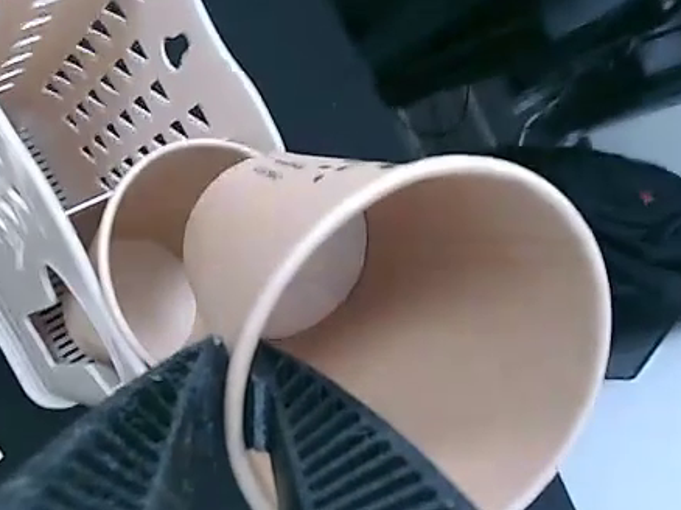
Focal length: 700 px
Q: How far does point column 70, row 400 sit from point column 134, row 450, in millimetres? Roughly is fine. Just the number.
A: 228
Q: Which is more close to camera, point column 372, row 129 or point column 134, row 450?
A: point column 134, row 450
Q: Distance from camera: which is greater, point column 70, row 400 or point column 244, row 69?
A: point column 244, row 69
